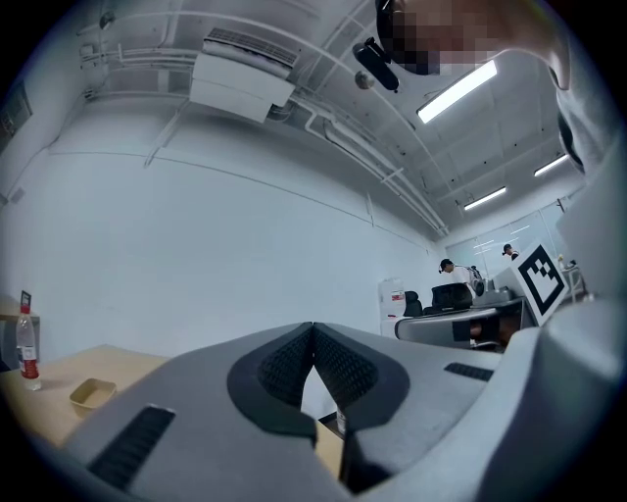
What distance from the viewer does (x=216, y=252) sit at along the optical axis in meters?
0.910

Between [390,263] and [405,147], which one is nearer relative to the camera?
[390,263]

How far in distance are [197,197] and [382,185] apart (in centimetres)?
327.8

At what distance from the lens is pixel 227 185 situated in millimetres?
1086

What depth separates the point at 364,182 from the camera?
97.76 inches

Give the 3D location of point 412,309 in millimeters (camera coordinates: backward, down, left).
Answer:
(-1837, 856, -1457)

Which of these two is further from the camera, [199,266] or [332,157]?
[332,157]

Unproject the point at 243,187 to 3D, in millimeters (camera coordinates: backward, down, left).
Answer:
(-1159, -547, 602)

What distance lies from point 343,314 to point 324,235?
797 mm

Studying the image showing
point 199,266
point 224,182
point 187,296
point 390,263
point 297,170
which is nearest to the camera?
point 187,296

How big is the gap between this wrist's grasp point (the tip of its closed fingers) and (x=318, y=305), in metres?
1.187

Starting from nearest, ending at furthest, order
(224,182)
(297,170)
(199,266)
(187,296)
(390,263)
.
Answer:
(187,296) < (199,266) < (224,182) < (297,170) < (390,263)

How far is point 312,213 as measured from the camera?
1502mm

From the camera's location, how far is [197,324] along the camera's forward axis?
2.344 ft

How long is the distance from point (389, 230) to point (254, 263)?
7.378 ft

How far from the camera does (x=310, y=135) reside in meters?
1.824

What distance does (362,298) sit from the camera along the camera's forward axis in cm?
153.7

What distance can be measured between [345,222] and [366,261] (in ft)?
1.813

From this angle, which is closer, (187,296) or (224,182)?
(187,296)

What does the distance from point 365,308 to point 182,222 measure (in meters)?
1.846

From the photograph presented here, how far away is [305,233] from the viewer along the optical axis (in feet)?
4.510

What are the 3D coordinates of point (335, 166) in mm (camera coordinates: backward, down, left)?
(-2127, -1329, -355)

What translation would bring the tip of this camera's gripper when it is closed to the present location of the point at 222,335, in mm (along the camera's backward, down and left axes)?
(-662, 483, 574)

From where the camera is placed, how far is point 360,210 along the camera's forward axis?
2070 mm

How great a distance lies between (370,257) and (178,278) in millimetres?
1933

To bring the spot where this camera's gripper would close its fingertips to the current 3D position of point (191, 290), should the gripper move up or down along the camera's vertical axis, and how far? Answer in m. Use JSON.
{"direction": "down", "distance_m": 0.197}

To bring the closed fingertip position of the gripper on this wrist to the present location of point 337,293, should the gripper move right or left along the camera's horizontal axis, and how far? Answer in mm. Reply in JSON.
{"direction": "right", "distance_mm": 226}
